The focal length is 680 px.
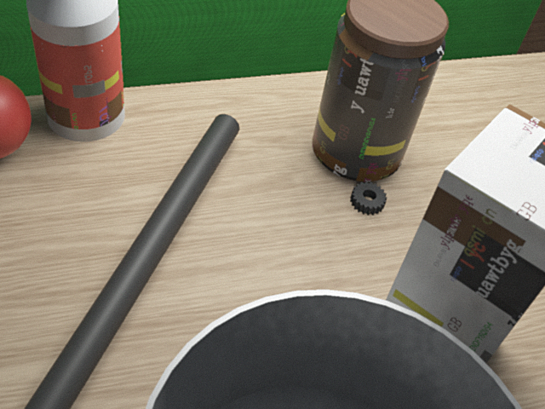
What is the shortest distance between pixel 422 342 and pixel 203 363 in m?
0.12

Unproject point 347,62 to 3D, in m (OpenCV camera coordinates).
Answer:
(0.057, -0.107, 0.518)

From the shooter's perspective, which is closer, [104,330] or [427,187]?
[104,330]

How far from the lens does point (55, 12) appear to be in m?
0.50

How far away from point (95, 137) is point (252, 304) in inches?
11.35

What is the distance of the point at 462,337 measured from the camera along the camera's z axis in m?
0.42

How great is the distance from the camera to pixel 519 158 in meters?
0.36

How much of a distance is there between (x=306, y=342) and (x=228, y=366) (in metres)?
0.05

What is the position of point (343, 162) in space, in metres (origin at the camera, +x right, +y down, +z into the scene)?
(0.060, -0.036, 0.583)

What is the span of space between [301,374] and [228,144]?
0.22 m

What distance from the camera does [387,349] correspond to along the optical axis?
1.350 feet

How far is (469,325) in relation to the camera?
40.8 cm

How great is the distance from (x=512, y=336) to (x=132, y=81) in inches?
24.87

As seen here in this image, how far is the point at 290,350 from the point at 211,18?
23.27 inches

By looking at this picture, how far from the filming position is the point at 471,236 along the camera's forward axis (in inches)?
14.47

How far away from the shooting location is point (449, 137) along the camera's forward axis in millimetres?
654

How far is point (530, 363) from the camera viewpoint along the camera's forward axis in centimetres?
50.5

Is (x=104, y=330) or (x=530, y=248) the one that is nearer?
(x=530, y=248)

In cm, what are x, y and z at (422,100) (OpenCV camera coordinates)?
(11.9, -8.2, 54.6)

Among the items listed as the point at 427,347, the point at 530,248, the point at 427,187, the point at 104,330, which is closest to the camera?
the point at 530,248

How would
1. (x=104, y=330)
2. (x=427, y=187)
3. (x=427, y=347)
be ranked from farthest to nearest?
(x=427, y=187) → (x=104, y=330) → (x=427, y=347)

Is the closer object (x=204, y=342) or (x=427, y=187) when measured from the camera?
(x=204, y=342)

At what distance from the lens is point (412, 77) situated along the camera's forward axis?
20.11 inches
